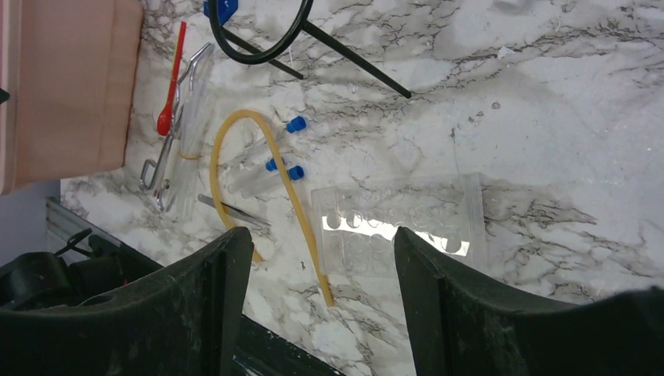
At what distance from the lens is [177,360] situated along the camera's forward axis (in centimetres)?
8.0

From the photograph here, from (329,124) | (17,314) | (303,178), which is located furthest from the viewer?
(303,178)

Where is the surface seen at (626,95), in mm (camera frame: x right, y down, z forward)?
(180, -58, 207)

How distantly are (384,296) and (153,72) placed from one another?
16.47 inches

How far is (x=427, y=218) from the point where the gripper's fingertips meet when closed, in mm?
154

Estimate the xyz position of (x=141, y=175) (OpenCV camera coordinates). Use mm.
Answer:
(-283, -21, 496)

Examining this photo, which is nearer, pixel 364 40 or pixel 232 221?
pixel 364 40

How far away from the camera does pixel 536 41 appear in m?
0.228

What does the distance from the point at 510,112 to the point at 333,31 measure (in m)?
0.168

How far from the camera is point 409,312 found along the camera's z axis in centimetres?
12.1

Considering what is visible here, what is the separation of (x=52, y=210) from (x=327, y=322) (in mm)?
669

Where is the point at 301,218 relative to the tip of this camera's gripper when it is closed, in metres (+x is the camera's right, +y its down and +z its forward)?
(-0.027, 0.010, 0.188)

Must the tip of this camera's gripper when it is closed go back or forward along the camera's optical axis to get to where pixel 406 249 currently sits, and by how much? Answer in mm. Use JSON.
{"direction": "back", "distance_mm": 27}

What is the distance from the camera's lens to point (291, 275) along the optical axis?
1.187 feet

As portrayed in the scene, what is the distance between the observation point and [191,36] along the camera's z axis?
41.1 cm

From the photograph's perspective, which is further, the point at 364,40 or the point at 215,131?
the point at 215,131

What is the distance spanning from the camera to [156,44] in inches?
17.70

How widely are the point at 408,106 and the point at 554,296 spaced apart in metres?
0.176

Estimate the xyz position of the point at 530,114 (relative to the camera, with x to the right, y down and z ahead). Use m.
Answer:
(0.137, -0.052, 0.234)

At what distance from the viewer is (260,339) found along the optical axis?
15.64 inches

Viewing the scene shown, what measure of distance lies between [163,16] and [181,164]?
7.64 inches

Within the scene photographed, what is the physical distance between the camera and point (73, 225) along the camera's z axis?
63.9cm

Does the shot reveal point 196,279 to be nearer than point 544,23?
Yes

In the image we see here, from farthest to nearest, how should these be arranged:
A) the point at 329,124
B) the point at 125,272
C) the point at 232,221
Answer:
the point at 125,272 > the point at 232,221 > the point at 329,124

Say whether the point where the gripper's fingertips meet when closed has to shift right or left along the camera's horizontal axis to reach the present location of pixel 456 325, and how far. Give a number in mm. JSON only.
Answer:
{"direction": "right", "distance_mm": 32}

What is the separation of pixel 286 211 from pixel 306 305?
101 millimetres

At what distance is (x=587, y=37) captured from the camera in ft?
0.702
